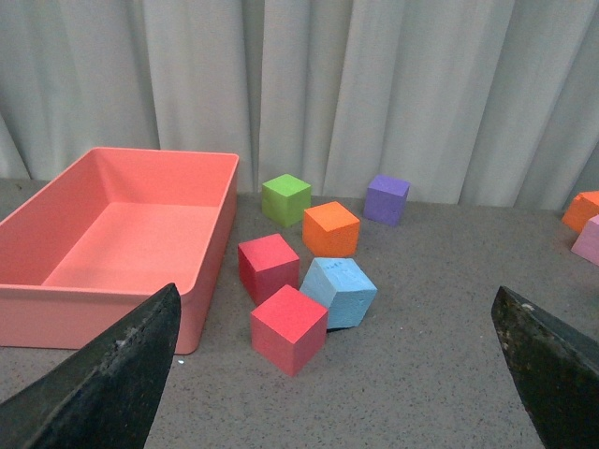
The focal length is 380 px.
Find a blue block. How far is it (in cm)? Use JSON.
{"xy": [335, 282], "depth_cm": 41.6}
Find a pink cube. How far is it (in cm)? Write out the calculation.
Location: (287, 323)
Edge pixels: (265, 357), (310, 299)
Size in the image = √((310 - 265)² + (357 - 299)²) = 73 px
Real size ≈ 7.8 cm
Distance from the camera = focal length × real size / size in the image = 380 × 7.8 / 73 = 40.6 cm
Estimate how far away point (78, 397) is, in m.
0.061
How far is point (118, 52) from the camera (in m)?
0.592
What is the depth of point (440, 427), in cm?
35.3
